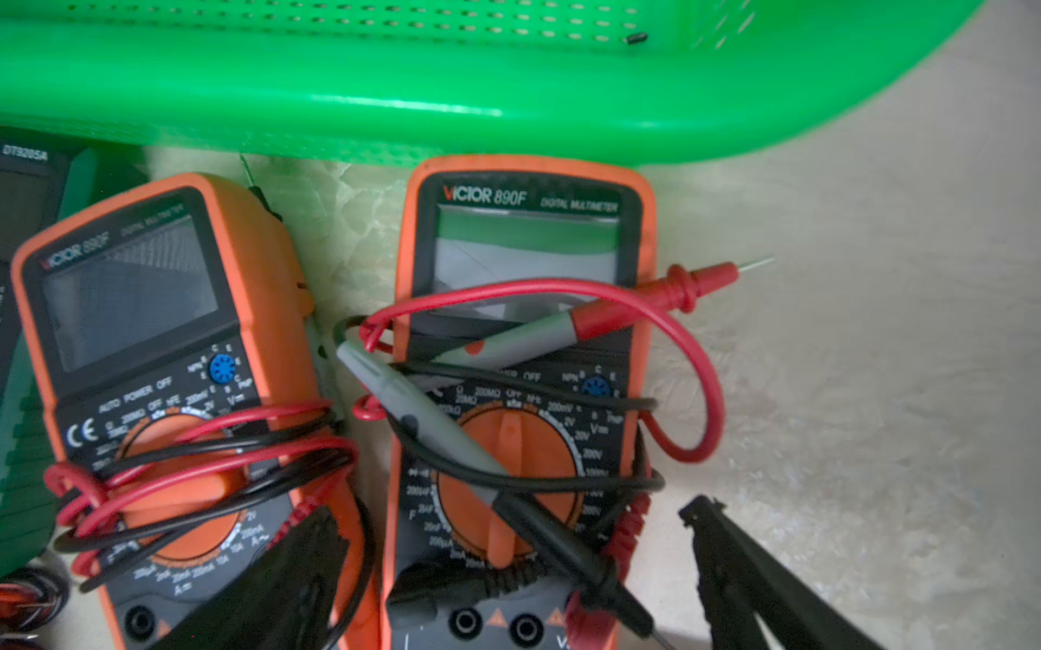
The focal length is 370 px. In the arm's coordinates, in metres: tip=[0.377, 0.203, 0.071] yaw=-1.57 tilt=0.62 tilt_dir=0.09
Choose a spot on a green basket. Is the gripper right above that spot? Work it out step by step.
Green basket: at (399, 82)
Spot straight below the gripper: (516, 530)
Offset right in the image ≈ -0.027 m
Offset up in the image ≈ 0.100 m
Image right, in the arm's axes = (cos(yaw), sin(yaw)) = (cos(-1.57), sin(-1.57)) = (0.001, -1.000)
Image up, in the arm's axes = (-sin(yaw), cos(yaw)) = (1.000, 0.001)
Move = offset right · image right + offset up · image up = -0.027 · (0.001, -1.000) + 0.100 · (1.000, 0.001) = (0.100, 0.027) m
New position = tip + move = (0.377, 0.203) + (0.100, 0.027) = (0.477, 0.230) m
Length of the move = √(0.100² + 0.027²) = 0.104 m
Lined up (within 0.02 m)? 0.104 ≥ 0.02, so no
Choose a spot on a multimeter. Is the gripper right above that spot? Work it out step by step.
Multimeter: at (504, 218)
Spot straight below the gripper: (516, 530)
Offset right in the image ≈ -0.005 m
Offset up in the image ≈ 0.082 m
Image right, in the arm's axes = (cos(yaw), sin(yaw)) = (cos(-1.57), sin(-1.57)) = (0.001, -1.000)
Image up, in the arm's axes = (-sin(yaw), cos(yaw)) = (1.000, 0.001)
Move = offset right · image right + offset up · image up = -0.005 · (0.001, -1.000) + 0.082 · (1.000, 0.001) = (0.082, 0.005) m
New position = tip + move = (0.377, 0.203) + (0.082, 0.005) = (0.459, 0.208) m
Length of the move = √(0.082² + 0.005²) = 0.082 m
Lined up (within 0.02 m)? 0.082 ≥ 0.02, so no
